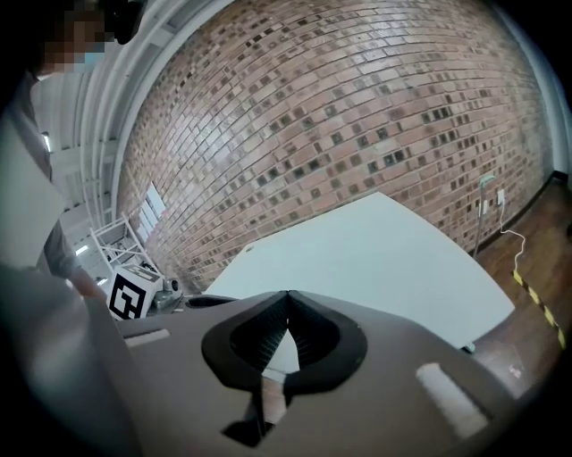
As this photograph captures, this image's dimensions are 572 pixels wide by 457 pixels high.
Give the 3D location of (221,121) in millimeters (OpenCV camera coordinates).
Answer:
(-349, -547, 563)

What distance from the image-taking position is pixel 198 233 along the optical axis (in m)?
0.94

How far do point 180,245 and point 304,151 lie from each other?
1.33 metres

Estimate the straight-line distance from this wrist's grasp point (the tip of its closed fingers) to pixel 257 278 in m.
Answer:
0.35

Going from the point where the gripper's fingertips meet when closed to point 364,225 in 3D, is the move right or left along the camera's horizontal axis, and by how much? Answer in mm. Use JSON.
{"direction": "right", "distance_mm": 237}

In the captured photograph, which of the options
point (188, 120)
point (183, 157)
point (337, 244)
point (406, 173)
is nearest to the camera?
point (337, 244)

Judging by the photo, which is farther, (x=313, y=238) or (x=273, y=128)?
(x=273, y=128)

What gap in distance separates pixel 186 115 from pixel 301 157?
792 mm

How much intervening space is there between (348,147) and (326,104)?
0.679 ft

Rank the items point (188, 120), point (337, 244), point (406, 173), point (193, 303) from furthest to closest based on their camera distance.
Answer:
point (188, 120) → point (406, 173) → point (337, 244) → point (193, 303)

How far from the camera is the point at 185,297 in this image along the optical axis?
173mm

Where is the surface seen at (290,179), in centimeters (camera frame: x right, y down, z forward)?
(1.1, -21.6, 61.6)

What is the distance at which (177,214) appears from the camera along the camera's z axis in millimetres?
925

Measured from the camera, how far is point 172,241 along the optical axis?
1.11 m

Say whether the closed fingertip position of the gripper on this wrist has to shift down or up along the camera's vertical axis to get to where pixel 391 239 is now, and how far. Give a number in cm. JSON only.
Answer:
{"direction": "up", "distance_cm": 2.1}

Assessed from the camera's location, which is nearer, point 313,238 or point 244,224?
point 313,238

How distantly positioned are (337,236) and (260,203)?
45.1 centimetres

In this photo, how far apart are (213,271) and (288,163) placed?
109.8cm

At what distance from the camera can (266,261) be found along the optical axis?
506mm

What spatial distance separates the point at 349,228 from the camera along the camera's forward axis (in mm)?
404

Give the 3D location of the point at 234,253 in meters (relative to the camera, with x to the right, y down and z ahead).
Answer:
(-0.378, 0.196, 0.913)

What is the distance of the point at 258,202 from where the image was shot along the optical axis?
705 millimetres

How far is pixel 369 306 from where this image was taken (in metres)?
0.17

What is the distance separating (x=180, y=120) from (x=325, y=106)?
34.60 inches

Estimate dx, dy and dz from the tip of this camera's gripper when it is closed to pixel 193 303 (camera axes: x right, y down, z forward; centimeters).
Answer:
(-13.3, 6.4, 5.3)

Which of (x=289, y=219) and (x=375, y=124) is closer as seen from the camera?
(x=375, y=124)

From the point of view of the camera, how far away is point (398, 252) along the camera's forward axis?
222 millimetres
